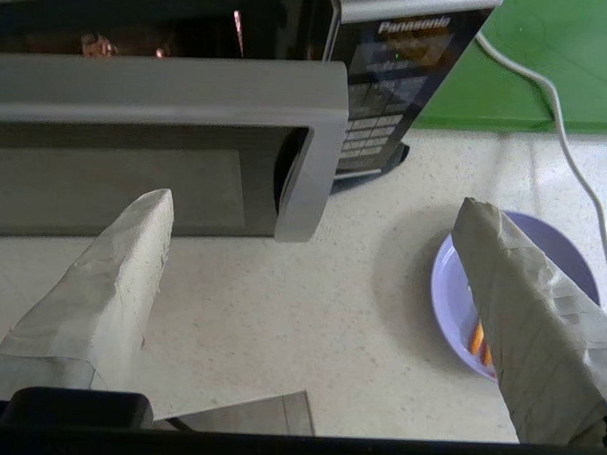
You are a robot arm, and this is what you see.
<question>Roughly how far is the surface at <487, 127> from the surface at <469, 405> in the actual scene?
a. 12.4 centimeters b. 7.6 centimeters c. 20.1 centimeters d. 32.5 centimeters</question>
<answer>d</answer>
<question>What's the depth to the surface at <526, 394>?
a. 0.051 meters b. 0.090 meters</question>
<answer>b</answer>
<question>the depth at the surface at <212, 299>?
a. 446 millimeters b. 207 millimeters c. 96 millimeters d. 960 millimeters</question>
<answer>a</answer>
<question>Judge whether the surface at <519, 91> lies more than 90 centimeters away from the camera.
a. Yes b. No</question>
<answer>b</answer>
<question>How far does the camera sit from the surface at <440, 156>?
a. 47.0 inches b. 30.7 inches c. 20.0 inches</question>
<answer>c</answer>
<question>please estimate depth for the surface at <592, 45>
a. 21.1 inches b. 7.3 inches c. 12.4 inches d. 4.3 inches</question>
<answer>a</answer>
